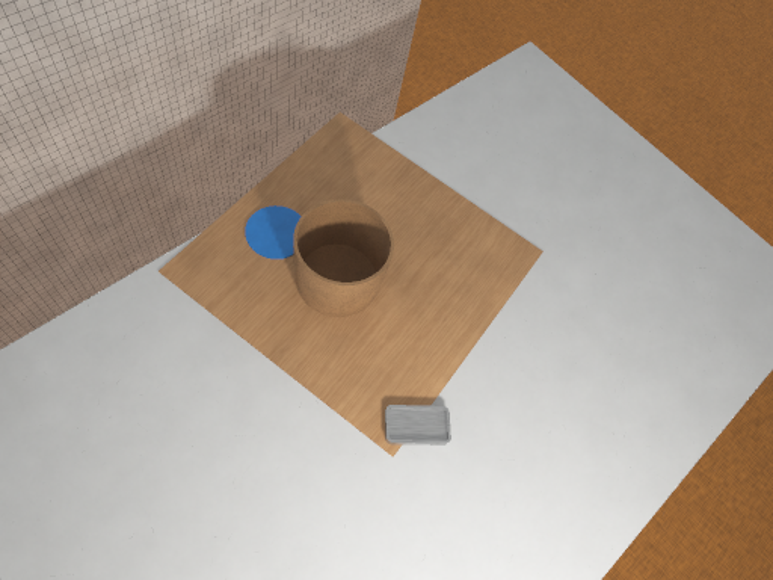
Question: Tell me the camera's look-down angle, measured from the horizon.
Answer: About 62°

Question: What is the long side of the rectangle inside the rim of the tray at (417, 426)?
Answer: About 83 millimetres

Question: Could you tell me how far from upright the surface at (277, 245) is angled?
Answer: About 90°

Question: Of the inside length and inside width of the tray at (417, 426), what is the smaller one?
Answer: About 45 millimetres

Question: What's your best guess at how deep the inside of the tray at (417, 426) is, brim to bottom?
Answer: About 8 millimetres

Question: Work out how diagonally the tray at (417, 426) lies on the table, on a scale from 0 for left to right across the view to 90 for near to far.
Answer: About 1°

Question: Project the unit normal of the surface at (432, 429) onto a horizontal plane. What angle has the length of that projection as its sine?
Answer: About 0°

